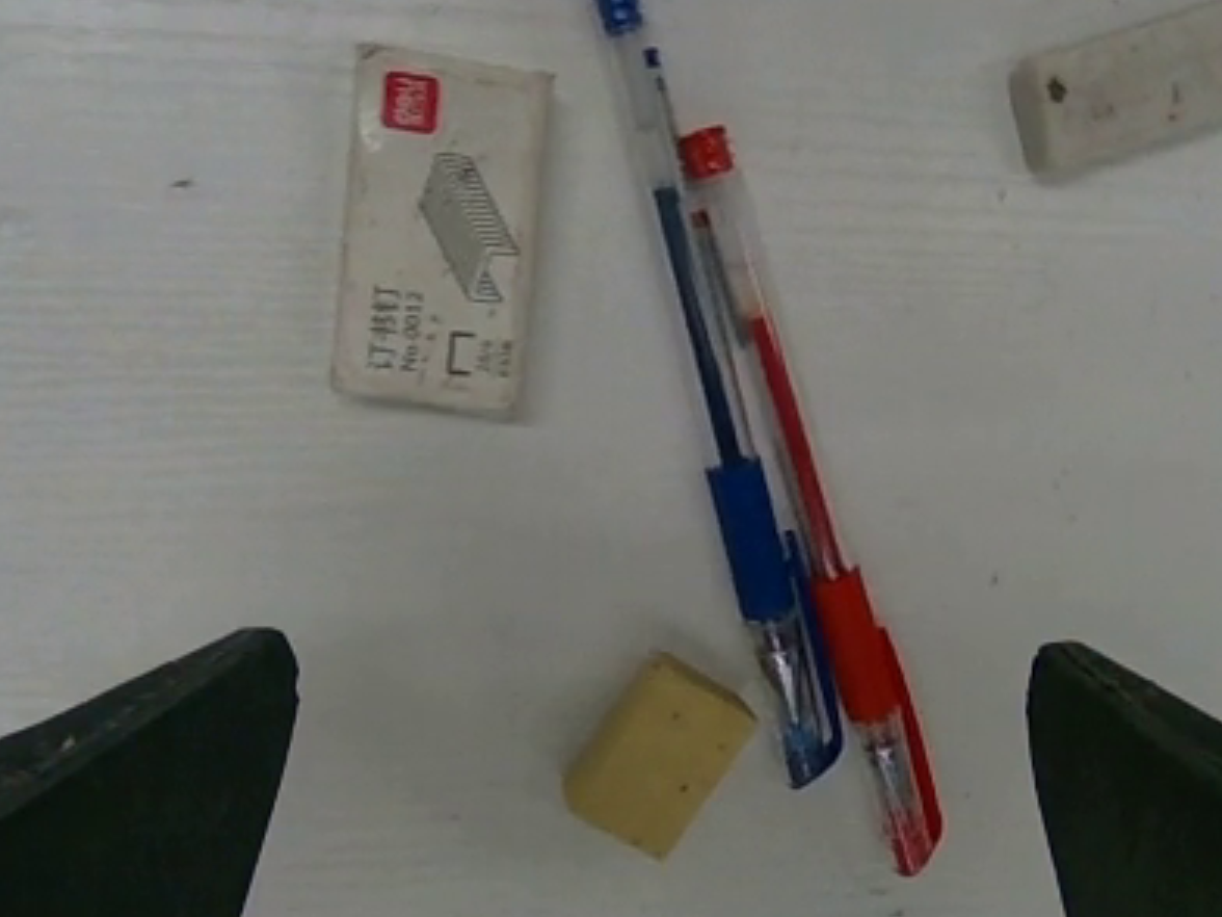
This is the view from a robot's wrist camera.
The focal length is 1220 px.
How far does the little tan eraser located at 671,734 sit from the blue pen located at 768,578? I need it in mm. 33 mm.
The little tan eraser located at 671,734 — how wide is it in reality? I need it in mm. 24 mm.
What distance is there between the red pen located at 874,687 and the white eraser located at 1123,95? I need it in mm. 117 mm.
